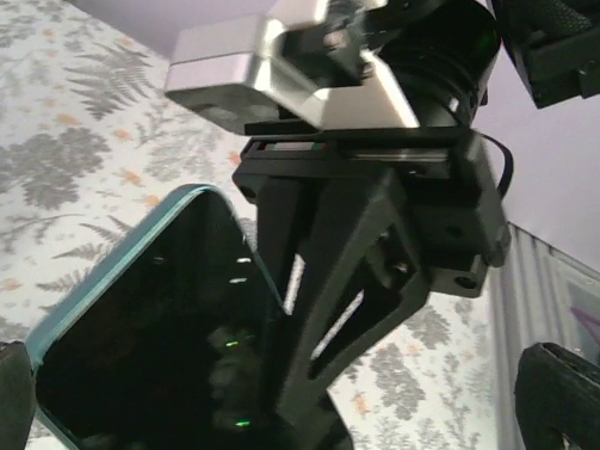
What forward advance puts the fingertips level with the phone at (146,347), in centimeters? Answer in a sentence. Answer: Along the tool axis, the phone at (146,347) sits beyond the tool tip by 2.5 centimeters.
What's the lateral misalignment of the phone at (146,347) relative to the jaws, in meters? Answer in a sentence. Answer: The side-to-side move that centers the gripper on the phone at (146,347) is 0.031 meters to the left.
